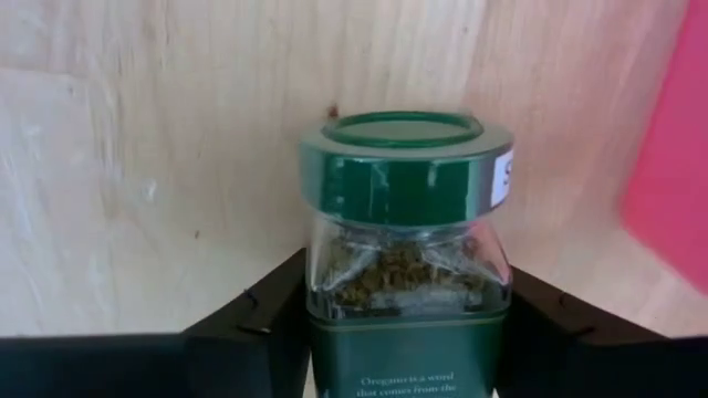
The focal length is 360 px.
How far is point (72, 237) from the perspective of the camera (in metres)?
0.10

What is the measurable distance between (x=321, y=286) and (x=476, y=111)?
0.221 feet

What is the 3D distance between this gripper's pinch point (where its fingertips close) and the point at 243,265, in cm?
4.6

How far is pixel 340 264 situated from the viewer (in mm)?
70

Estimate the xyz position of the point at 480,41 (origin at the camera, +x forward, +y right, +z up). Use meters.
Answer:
(0.094, 0.033, 0.042)

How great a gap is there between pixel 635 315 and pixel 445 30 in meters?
0.14

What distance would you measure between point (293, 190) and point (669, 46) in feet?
0.36

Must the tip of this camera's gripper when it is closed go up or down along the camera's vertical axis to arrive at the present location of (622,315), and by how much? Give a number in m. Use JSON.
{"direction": "down", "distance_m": 0.029}

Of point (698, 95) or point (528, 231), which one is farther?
point (528, 231)

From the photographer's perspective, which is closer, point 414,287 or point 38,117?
point 414,287

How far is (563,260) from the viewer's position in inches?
5.09

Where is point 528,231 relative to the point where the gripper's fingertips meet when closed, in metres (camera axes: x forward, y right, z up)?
(0.013, 0.049, 0.008)

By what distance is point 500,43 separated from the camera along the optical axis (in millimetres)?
95

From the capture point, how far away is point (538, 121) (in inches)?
4.15

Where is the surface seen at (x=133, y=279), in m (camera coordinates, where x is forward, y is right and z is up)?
(0.110, -0.069, -0.025)

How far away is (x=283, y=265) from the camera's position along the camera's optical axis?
0.09m

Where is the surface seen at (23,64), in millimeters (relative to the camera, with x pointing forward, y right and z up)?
(83, -78, 32)

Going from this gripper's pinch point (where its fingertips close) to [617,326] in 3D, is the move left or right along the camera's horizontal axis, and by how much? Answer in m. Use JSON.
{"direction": "right", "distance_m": 0.034}

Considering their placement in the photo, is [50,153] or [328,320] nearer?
[328,320]

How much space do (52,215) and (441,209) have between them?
0.11m

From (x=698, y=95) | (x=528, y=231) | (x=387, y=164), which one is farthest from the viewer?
(x=528, y=231)

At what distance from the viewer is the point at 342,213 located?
0.224 ft

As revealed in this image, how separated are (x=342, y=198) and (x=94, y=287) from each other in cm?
9.4

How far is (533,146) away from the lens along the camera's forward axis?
10.9 cm

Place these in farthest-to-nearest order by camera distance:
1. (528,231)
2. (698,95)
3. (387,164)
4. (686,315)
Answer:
(686,315) > (528,231) > (698,95) > (387,164)

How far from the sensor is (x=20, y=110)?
8.7 centimetres
